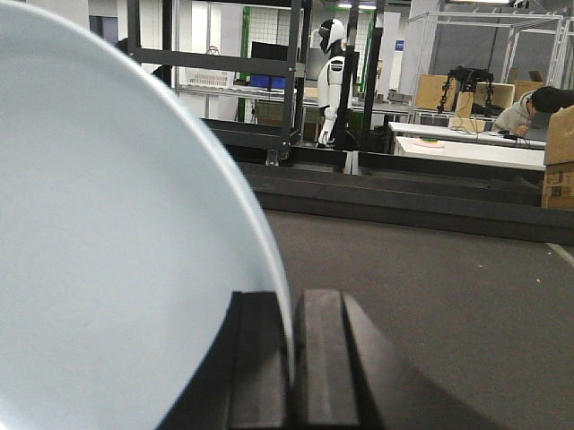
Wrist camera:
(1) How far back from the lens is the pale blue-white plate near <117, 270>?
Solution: approximately 13.6 centimetres
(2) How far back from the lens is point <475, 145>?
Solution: approximately 274.2 centimetres
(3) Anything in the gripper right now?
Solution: Looks like a pale blue-white plate or similar disc
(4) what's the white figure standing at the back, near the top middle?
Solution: A humanoid robot
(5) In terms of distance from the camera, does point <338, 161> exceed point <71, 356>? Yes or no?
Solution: yes
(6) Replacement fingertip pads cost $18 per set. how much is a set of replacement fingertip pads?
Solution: $18
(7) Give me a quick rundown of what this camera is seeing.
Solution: A big, smooth, pale blue-white rounded object fills the left side up close, with dark gripper fingers at the bottom. Beyond it is a dark flat surface, and further back there's a workshop-like area with black frames, tables and cardboard boxes. A white humanoid robot with a black face stands in the background.
